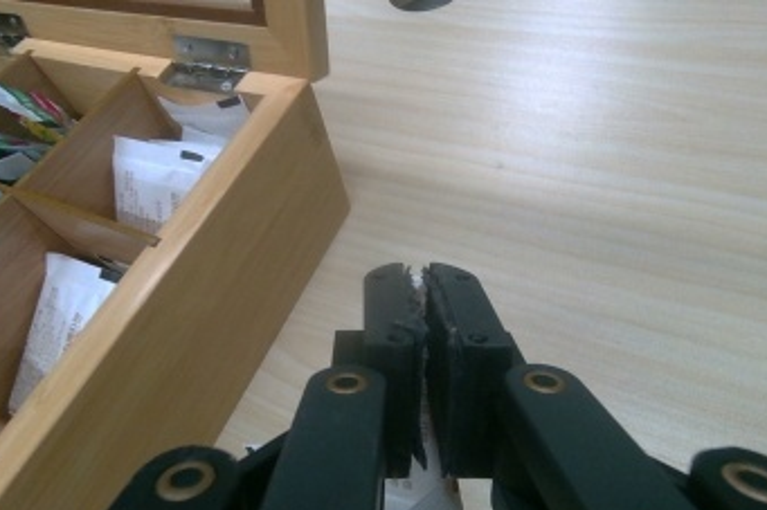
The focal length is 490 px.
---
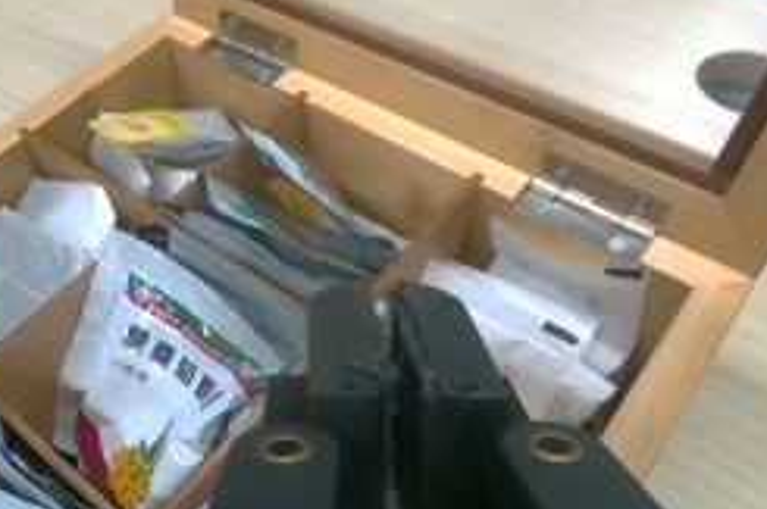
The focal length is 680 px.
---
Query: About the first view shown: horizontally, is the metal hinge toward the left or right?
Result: left
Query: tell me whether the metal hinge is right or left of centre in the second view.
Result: right
